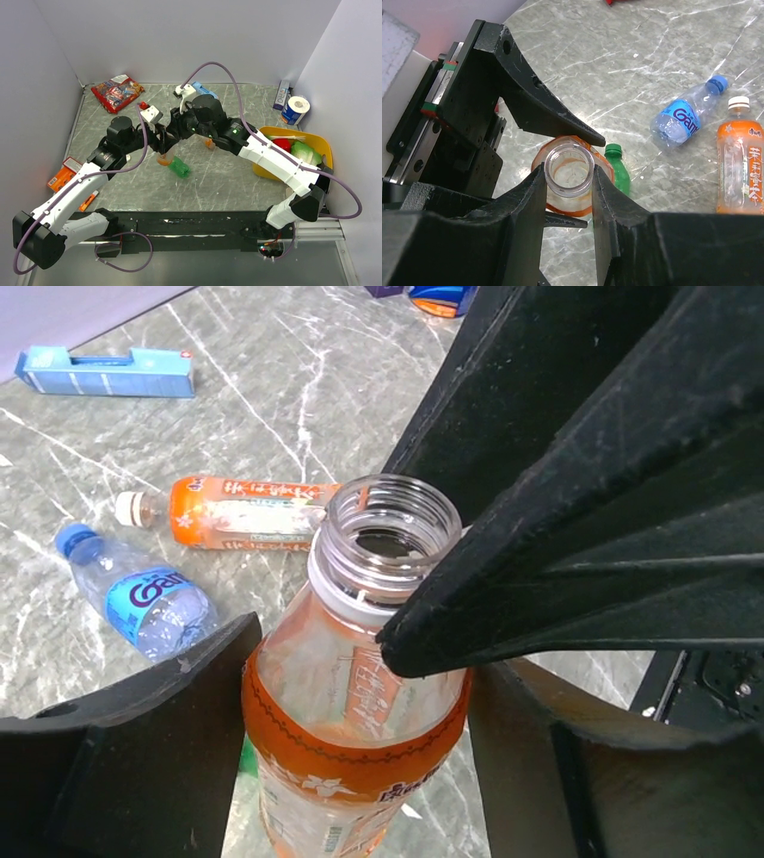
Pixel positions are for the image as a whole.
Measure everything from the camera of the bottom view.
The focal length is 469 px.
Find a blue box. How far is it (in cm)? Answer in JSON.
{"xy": [105, 371], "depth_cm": 48.1}
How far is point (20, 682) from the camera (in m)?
0.363
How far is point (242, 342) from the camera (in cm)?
57.7
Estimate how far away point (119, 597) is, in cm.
33.8
